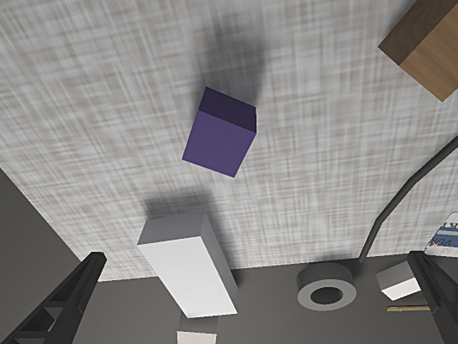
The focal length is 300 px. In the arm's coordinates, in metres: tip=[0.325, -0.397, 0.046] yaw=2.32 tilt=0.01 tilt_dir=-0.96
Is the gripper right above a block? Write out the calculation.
Block: pixel (220, 133)
Where the gripper would land: (254, 136)
Gap right in the picture ≈ -0.018 m
Gap up in the picture ≈ 0.002 m
Picture right, in the arm's axes = (cos(yaw), sin(yaw)) = (cos(2.32), sin(2.32)) = (-0.681, 0.732)
Picture up, in the arm's axes = (-sin(yaw), cos(yaw)) = (-0.732, -0.681)
Move = gap right × picture right + gap up × picture up = -0.018 × (-0.681, 0.732) + 0.002 × (-0.732, -0.681) = (0.011, -0.015) m
Target = tip + move = (0.325, -0.397) + (0.011, -0.015) = (0.336, -0.412) m
Distance to move = √(0.011² + (-0.015)²) = 0.019 m
Lined up (within 0.02 m)? 0.019 < 0.02, so yes
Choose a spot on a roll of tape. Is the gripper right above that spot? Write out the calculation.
Roll of tape: pixel (325, 278)
Where the gripper would land: (254, 136)
Gap right in the picture ≈ 0.066 m
Gap up in the picture ≈ -0.157 m
Picture right, in the arm's axes = (cos(yaw), sin(yaw)) = (cos(2.32), sin(2.32)) = (-0.681, 0.732)
Picture up, in the arm's axes = (-sin(yaw), cos(yaw)) = (-0.732, -0.681)
Move = gap right × picture right + gap up × picture up = 0.066 × (-0.681, 0.732) + (-0.157) × (-0.732, -0.681) = (0.070, 0.155) m
Target = tip + move = (0.325, -0.397) + (0.070, 0.155) = (0.395, -0.242) m
Distance to move = √(0.070² + 0.155²) = 0.170 m
Lined up (within 0.02 m)? 0.170 ≥ 0.02, so no
